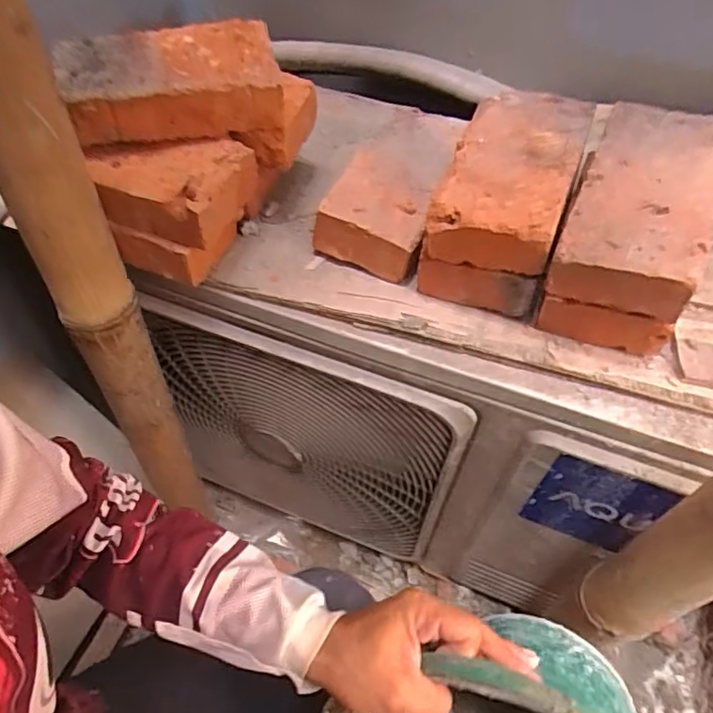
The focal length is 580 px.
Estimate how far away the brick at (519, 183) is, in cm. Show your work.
Opposite edges: (536, 92), (477, 268)
Real size ~ 16.2 cm
Size in the image = sqrt((536 - 477)**2 + (268 - 92)**2) = 186 px
Depth = focal length * real size / size in the image = 580 * 16.2 / 186 = 50.5 cm
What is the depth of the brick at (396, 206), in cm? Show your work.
Opposite edges: (418, 111), (359, 269)
Real size ~ 17.0 cm
Size in the image = sqrt((418 - 359)**2 + (269 - 111)**2) = 169 px
Depth = focal length * real size / size in the image = 580 * 17.0 / 169 = 58.3 cm
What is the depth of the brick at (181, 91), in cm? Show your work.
Opposite edges: (61, 97), (280, 69)
Real size ~ 19.3 cm
Size in the image = sqrt((280 - 61)**2 + (97 - 69)**2) = 221 px
Depth = focal length * real size / size in the image = 580 * 19.3 / 221 = 50.7 cm
